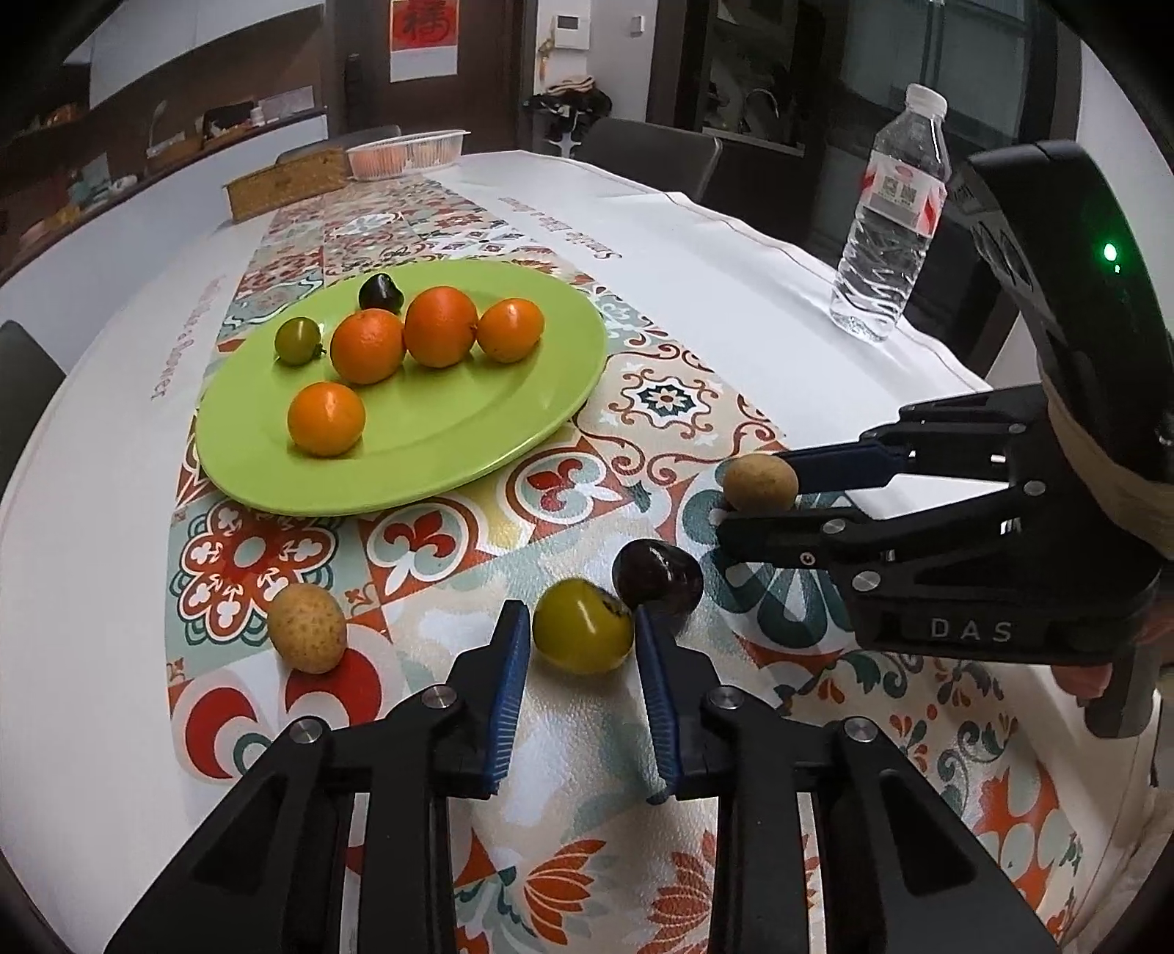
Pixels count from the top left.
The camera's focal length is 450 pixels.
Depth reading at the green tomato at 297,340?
7.9 inches

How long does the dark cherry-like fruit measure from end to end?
1.1 inches

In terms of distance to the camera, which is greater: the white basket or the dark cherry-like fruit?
The white basket

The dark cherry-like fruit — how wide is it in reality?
0.8 inches

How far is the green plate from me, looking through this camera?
6.7 inches

